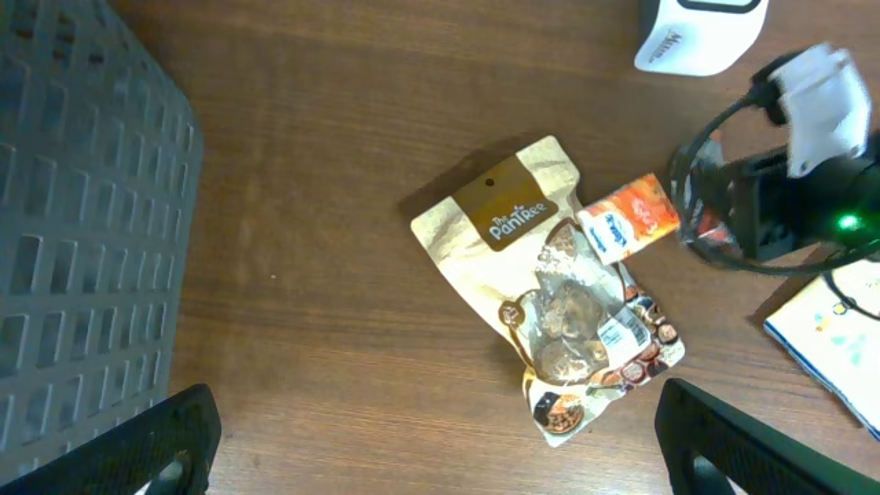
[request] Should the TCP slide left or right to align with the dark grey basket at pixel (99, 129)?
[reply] Compared with the jaws, the dark grey basket is off to the left.
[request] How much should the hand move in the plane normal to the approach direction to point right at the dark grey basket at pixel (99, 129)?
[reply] The sideways and vertical offset from the gripper's axis to the dark grey basket at pixel (99, 129) is 19.3 cm left and 2.2 cm up.
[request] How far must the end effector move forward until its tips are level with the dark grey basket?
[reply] The forward distance from the fingertips along the gripper's axis to the dark grey basket is 18.3 cm.
